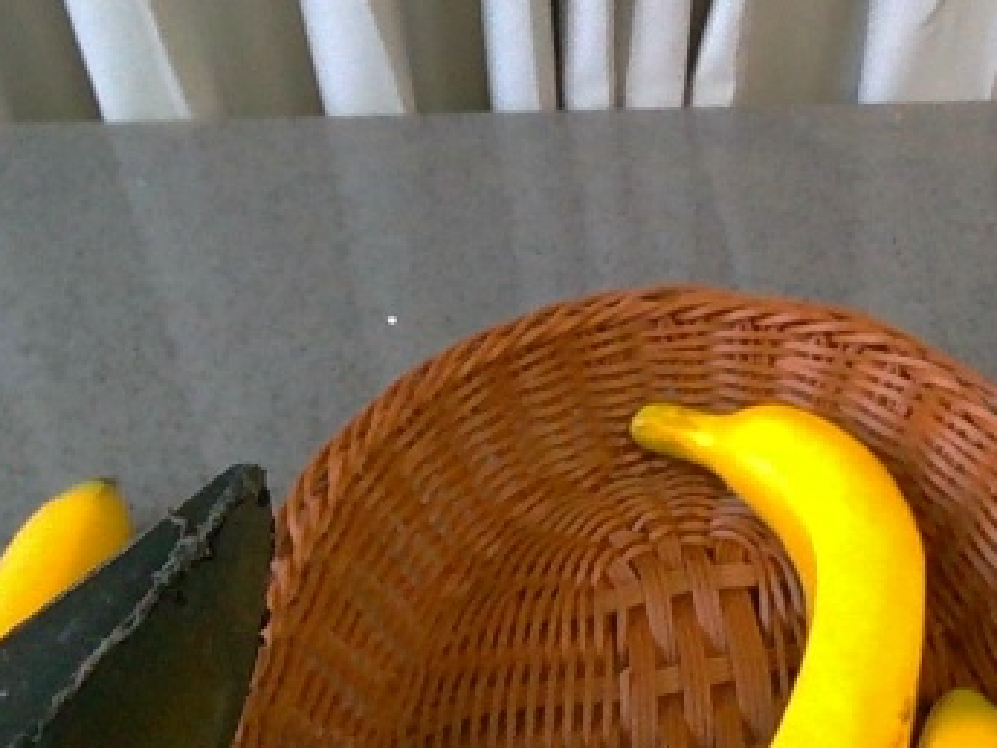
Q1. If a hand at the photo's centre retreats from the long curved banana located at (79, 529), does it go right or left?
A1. Right

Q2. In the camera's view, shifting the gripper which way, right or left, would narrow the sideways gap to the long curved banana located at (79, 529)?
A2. Left

